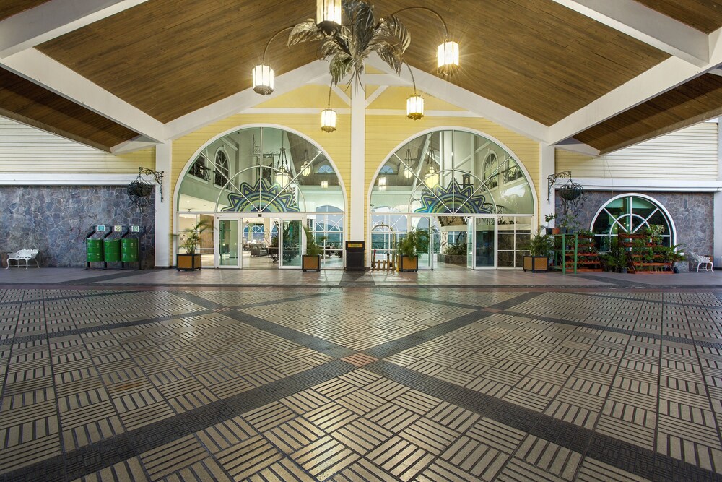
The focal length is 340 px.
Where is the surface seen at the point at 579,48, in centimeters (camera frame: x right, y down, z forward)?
(516, -456, 797)

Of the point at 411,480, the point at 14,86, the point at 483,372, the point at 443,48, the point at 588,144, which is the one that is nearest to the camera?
the point at 411,480

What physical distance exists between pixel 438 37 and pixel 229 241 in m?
10.1

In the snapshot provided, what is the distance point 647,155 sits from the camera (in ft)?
44.9

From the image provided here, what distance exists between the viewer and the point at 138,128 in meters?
10.6

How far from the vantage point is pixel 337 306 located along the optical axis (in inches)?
224

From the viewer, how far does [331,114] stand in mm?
8930

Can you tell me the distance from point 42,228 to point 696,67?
20.2 meters

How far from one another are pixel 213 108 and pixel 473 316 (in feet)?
38.0

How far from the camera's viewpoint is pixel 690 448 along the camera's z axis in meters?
1.80

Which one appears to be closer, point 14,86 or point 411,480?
point 411,480

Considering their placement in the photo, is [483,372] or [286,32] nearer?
[483,372]

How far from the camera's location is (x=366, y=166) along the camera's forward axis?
12.9 m

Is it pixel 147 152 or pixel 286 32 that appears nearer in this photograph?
pixel 286 32

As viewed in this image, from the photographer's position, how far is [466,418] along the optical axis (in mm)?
2092

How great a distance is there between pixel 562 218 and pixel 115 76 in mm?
15216

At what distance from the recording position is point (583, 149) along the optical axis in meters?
12.5

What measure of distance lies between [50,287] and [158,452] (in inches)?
328

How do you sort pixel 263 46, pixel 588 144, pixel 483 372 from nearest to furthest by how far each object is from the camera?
pixel 483 372, pixel 263 46, pixel 588 144

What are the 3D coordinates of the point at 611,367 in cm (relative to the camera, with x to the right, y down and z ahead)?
(221, 112, 298)

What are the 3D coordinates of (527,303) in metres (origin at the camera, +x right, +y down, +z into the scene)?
(2.95, 1.11, 5.98)

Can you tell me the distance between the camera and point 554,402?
2.31 meters

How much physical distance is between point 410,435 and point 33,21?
9.11 m
